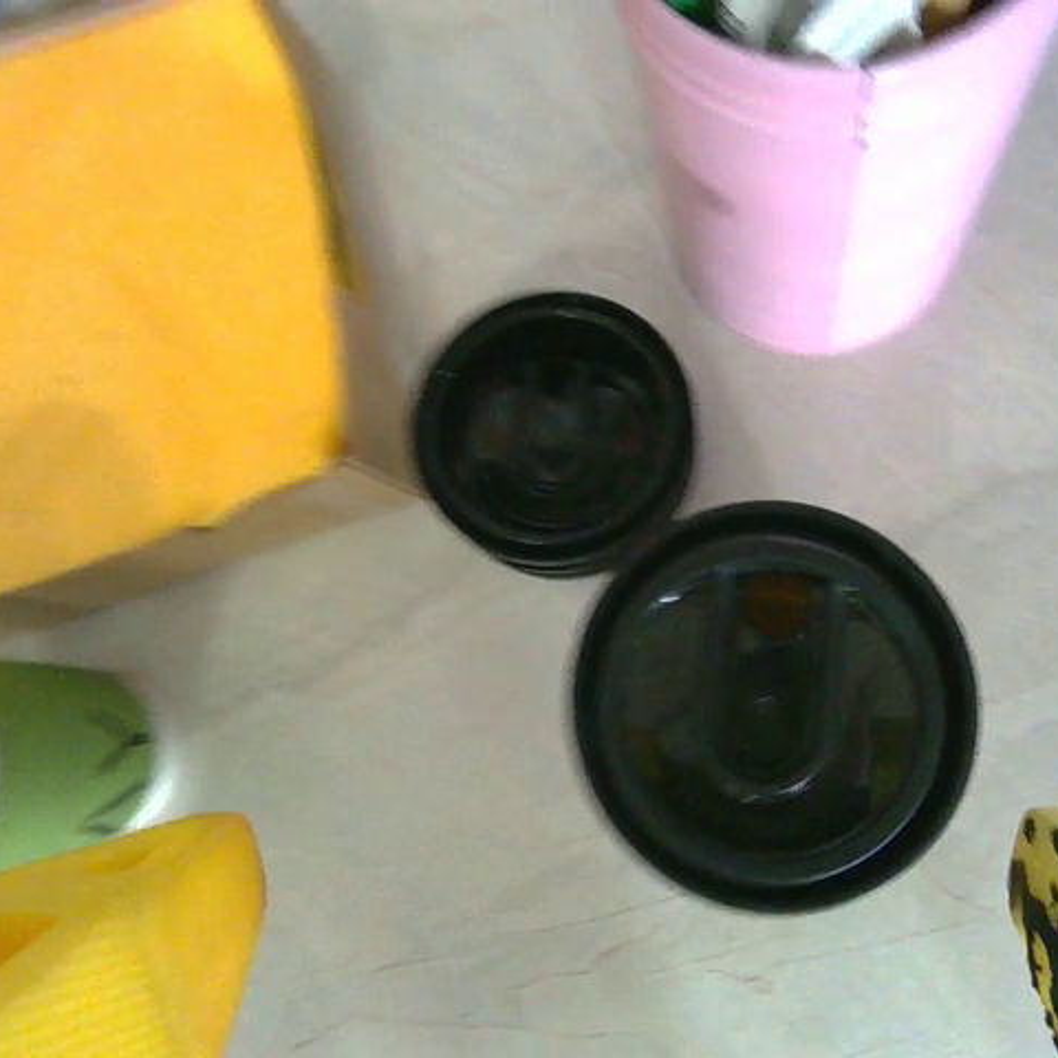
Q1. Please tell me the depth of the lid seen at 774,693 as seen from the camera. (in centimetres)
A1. 18.0 centimetres

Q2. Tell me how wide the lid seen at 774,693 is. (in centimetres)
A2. 8.4 centimetres

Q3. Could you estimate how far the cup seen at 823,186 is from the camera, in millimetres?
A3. 200 millimetres

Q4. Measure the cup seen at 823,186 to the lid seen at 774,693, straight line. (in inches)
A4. 4.6 inches

